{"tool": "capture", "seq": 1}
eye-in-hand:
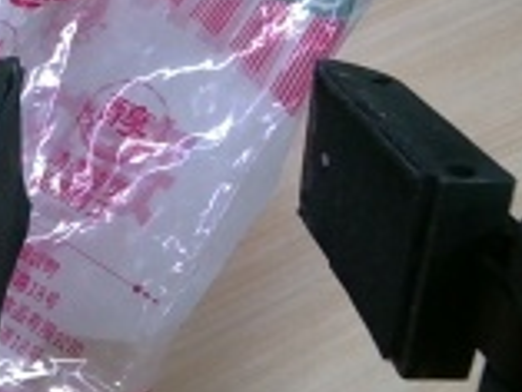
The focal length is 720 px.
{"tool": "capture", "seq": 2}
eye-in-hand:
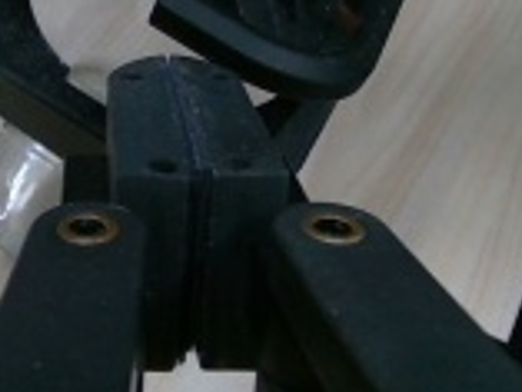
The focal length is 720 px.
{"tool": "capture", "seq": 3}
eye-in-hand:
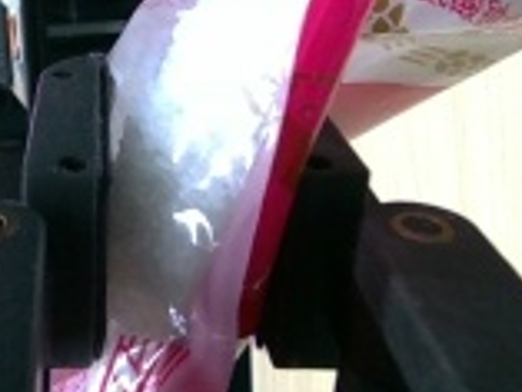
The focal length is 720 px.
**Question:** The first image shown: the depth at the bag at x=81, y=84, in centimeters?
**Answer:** 16.2

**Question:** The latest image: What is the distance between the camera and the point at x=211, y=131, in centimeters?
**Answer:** 8.3

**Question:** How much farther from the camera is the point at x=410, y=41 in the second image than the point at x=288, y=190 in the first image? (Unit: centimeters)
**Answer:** 6.9

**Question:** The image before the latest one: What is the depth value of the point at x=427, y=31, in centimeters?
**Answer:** 27.8

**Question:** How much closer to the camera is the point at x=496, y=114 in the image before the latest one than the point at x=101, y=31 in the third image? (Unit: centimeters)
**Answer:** 143.4

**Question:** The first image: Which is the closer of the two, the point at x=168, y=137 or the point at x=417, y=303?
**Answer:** point at x=417, y=303

